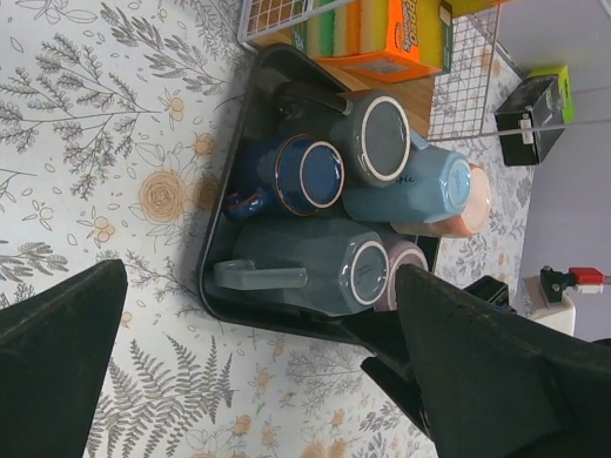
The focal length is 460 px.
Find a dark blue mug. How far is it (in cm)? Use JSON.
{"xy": [287, 175], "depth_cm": 33.7}
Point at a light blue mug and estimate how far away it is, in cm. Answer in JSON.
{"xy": [430, 193], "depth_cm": 41.6}
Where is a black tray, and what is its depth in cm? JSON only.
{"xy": [257, 118], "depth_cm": 40.6}
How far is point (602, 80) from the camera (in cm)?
80.0
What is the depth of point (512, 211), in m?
0.79
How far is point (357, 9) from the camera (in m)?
0.40
